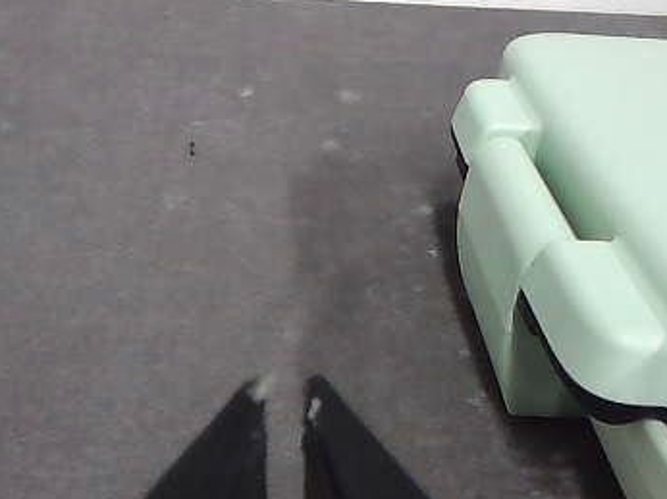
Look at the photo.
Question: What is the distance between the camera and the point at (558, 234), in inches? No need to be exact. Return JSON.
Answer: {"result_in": 11}

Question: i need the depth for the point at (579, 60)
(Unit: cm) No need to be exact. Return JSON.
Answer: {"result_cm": 37}

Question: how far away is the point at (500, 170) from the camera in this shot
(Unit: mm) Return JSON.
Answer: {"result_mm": 319}

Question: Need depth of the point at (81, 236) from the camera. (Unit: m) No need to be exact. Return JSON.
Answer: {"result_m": 0.38}

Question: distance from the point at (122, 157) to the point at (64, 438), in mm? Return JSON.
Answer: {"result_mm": 199}

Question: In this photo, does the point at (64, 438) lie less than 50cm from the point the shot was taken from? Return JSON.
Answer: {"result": true}

